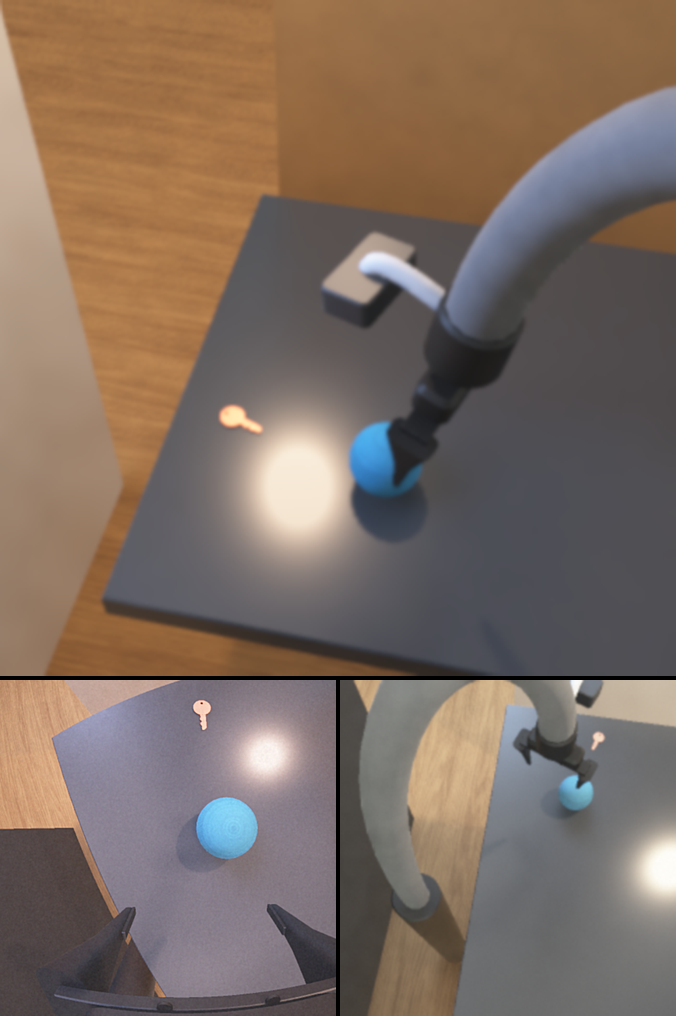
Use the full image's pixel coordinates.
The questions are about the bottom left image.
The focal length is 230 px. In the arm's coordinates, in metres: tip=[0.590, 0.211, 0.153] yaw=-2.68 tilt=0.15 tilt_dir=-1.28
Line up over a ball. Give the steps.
Ball: at (227, 828)
Going straight down, the gripper lands at: (191, 870)
Offset right in the image: about 0.031 m
Offset up in the image: about 0.051 m
Image right, in the arm's axes = (cos(yaw), sin(yaw)) = (cos(-2.68), sin(-2.68)) = (-0.895, -0.445)
Image up, in the arm's axes = (-sin(yaw), cos(yaw)) = (0.445, -0.895)
Move = offset right * image right + offset up * image up = 0.031 * (-0.895, -0.445) + 0.051 * (0.445, -0.895) = (-0.005, -0.059) m
Goal = tip + move = (0.590, 0.211) + (-0.005, -0.059) = (0.585, 0.152) m
Length of the move = sqrt((-0.005)^2 + (-0.059)^2) = 0.059 m
Lined up before moving (within 0.02 m)? 0.059 >= 0.02, so no
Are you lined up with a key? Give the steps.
Key: at (202, 711)
Going straight down, the gripper lands at: (191, 870)
Offset right in the image: about 0.018 m
Offset up in the image: about 0.205 m
Image right, in the arm's axes = (cos(yaw), sin(yaw)) = (cos(-2.68), sin(-2.68)) = (-0.895, -0.445)
Image up, in the arm's axes = (-sin(yaw), cos(yaw)) = (0.445, -0.895)
Move = offset right * image right + offset up * image up = 0.018 * (-0.895, -0.445) + 0.205 * (0.445, -0.895) = (0.075, -0.191) m
Goal = tip + move = (0.590, 0.211) + (0.075, -0.191) = (0.665, 0.020) m
Length of the move = sqrt(0.075^2 + (-0.191)^2) = 0.205 m
Lined up (within 0.02 m)? 0.205 >= 0.02, so no
